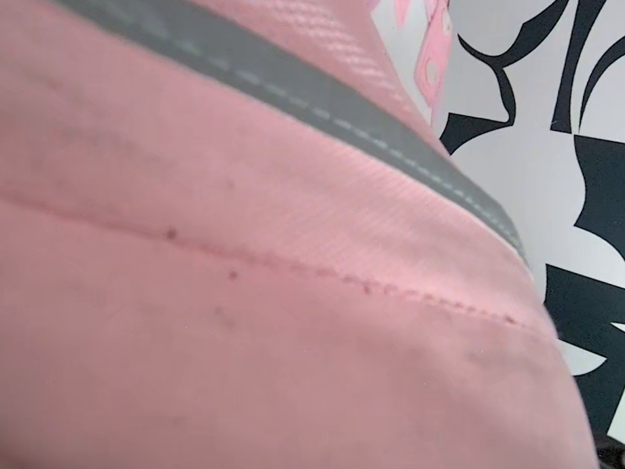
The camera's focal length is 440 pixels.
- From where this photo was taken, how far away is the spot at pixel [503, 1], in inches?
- Looks like 21.3 in.
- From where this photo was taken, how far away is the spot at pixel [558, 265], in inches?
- Looks like 23.4 in.
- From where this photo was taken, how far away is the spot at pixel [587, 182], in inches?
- Looks like 21.4 in.
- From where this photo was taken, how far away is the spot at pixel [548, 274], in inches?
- Looks like 23.8 in.
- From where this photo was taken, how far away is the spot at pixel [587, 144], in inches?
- Looks like 21.0 in.
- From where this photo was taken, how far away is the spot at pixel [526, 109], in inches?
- Looks like 22.0 in.
